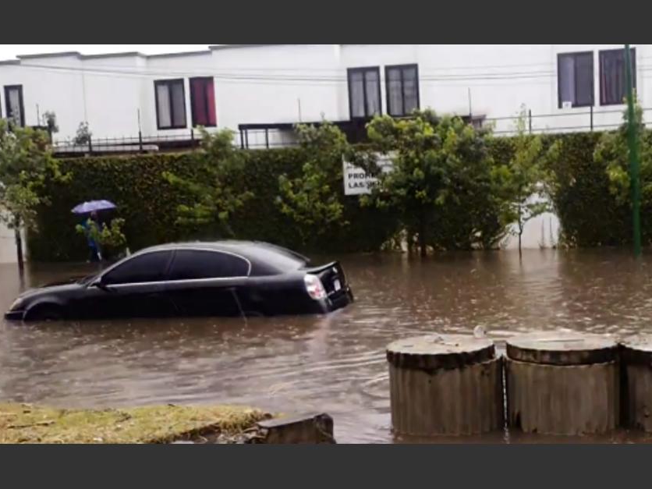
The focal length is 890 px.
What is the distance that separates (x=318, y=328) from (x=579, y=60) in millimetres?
18173

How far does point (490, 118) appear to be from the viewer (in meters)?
27.5

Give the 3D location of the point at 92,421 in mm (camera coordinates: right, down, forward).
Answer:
(-1764, 1337, 6722)

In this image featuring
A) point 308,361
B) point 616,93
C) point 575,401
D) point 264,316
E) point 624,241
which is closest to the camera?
point 575,401

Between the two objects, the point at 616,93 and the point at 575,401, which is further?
the point at 616,93

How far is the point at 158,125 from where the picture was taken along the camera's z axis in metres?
32.2

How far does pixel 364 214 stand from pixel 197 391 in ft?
45.5

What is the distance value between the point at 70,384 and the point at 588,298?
794 cm

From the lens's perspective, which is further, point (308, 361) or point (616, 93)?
point (616, 93)

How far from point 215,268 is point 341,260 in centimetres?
893

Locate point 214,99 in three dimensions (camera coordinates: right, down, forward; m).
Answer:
(-3.81, -4.97, 30.52)

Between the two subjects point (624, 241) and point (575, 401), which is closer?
point (575, 401)

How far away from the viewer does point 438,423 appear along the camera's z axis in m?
6.65

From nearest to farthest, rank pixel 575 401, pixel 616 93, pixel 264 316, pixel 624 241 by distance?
pixel 575 401, pixel 264 316, pixel 624 241, pixel 616 93

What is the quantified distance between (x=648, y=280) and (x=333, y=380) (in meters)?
8.28

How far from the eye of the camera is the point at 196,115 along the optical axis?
31722 mm

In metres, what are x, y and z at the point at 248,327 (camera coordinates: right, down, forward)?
(-1.07, 1.15, 12.23)

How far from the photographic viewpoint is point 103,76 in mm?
31589

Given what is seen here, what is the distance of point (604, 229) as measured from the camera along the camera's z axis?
70.0ft

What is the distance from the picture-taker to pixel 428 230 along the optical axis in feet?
72.1

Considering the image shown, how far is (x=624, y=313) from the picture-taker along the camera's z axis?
40.0 feet

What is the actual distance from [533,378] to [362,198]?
14.9m

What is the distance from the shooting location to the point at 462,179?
20415 millimetres
